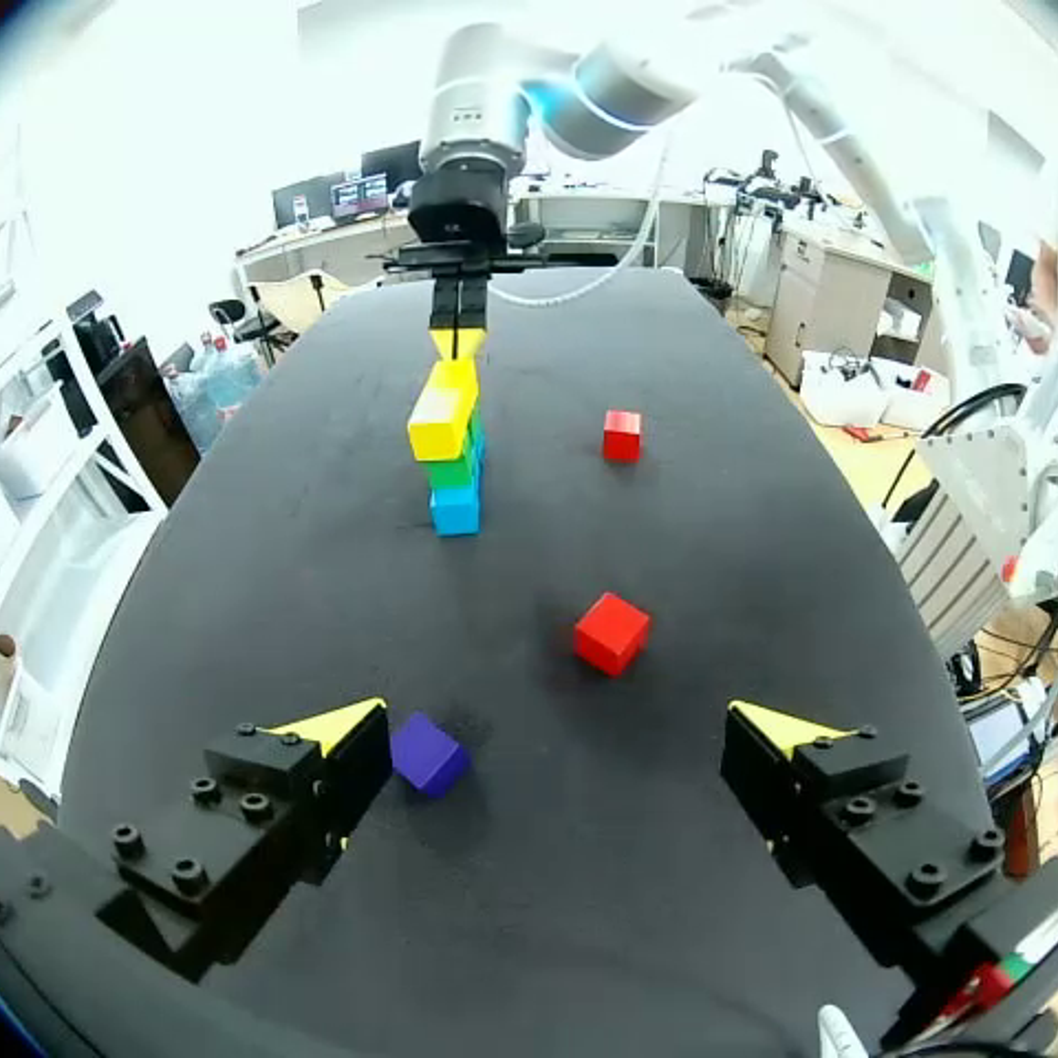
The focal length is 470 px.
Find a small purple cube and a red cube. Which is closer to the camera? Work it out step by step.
Small purple cube: pixel (428, 759), depth ~ 20.2 cm
Red cube: pixel (609, 638), depth ~ 24.6 cm
Compare the depths: 20.2 < 24.6
Closer: small purple cube
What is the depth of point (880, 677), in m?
0.242
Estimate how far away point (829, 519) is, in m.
0.339
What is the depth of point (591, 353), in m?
0.531
